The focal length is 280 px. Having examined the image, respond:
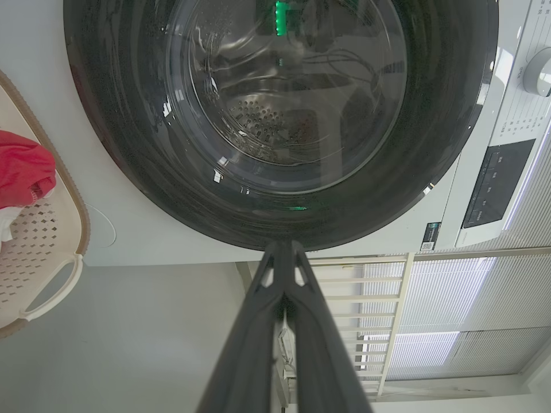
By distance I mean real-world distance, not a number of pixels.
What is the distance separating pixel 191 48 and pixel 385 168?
12.15 inches

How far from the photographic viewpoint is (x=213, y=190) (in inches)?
18.12

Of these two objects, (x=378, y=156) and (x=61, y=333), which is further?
(x=61, y=333)

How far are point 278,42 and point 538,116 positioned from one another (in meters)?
0.360

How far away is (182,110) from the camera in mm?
411

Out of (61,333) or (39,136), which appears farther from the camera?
(61,333)

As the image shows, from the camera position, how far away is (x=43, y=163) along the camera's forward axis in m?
0.350

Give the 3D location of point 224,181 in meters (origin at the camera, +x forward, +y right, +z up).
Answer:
(0.463, -0.082, 0.040)

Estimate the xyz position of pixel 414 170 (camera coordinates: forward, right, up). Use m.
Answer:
(0.369, 0.191, 0.050)

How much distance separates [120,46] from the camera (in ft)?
1.128

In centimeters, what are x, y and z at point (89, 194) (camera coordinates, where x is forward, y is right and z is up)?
(47.3, -30.7, 1.9)

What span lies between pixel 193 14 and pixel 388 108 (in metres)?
0.275

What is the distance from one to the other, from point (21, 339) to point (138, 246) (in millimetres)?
262

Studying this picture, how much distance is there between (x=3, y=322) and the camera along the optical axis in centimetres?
34.1

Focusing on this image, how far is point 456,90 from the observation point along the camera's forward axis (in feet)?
1.002

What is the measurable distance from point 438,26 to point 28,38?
0.515m

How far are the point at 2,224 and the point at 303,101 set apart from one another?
16.57 inches

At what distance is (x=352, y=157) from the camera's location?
0.423m

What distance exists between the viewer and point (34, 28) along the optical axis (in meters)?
0.371

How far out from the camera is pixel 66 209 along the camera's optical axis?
441 mm

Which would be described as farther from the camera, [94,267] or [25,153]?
[94,267]
